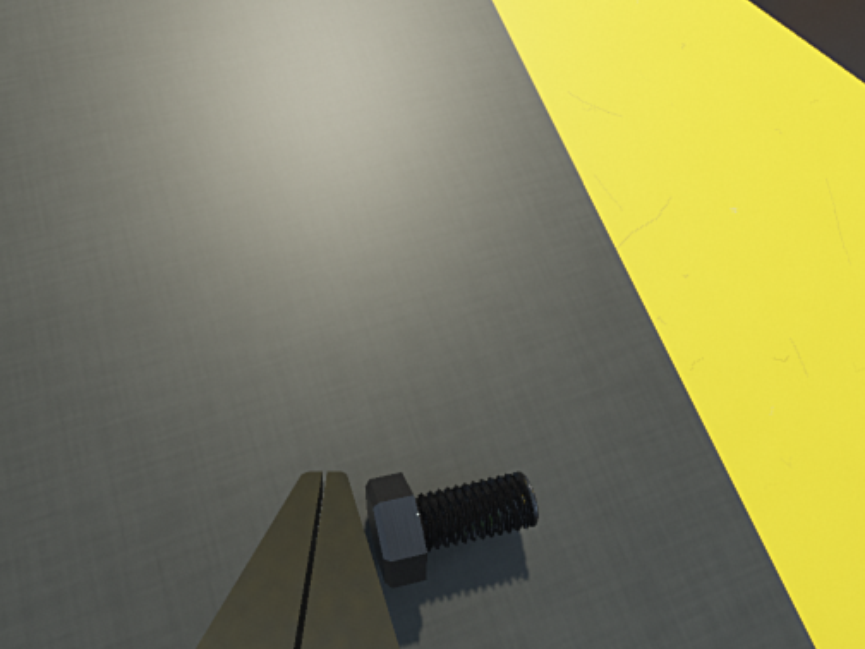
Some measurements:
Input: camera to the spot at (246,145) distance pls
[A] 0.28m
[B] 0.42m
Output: A
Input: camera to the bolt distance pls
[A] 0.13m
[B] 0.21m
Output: B
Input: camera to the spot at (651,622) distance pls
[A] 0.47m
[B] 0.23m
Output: B
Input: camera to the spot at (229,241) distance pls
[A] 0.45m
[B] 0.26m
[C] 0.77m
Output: B
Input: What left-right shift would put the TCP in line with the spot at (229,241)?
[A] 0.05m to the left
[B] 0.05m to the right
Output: A
